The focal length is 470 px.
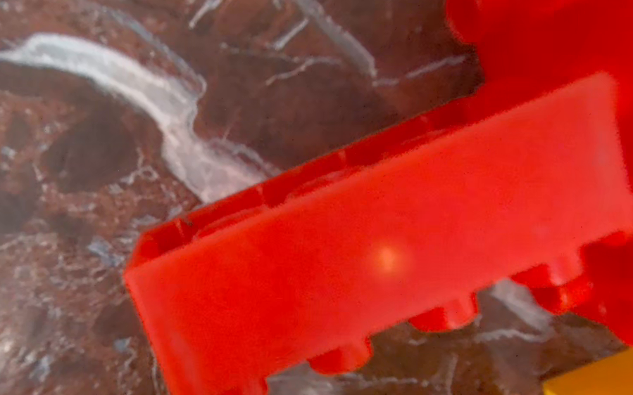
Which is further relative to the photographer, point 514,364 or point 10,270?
point 514,364

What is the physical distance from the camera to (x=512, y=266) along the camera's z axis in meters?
0.069

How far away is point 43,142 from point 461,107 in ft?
0.249

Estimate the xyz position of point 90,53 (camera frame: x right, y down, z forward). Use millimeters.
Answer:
(-40, -24, 79)

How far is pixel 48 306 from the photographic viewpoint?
7.9 centimetres

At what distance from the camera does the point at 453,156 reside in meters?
0.066

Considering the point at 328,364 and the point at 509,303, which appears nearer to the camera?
the point at 328,364

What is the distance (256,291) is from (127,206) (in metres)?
0.037

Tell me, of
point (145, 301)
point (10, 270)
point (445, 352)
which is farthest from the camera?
point (445, 352)

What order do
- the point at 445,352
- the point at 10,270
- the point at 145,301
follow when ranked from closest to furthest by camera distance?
the point at 145,301 < the point at 10,270 < the point at 445,352

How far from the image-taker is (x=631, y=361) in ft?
0.363

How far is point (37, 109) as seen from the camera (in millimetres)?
77

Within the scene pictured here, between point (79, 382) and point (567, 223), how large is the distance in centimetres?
8.3

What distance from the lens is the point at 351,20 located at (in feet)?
0.304

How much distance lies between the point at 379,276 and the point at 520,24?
44mm

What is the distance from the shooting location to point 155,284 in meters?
0.055

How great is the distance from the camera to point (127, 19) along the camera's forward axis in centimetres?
8.1

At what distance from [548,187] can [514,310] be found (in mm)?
46

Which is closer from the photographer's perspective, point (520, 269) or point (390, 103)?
point (520, 269)

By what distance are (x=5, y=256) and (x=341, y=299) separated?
6.2 cm

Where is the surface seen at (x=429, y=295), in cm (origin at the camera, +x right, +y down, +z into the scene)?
(1.3, 1.2, 6.6)

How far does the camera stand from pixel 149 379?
8.6 cm

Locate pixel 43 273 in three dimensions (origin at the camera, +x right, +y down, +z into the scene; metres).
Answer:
(-0.051, 0.013, 0.079)
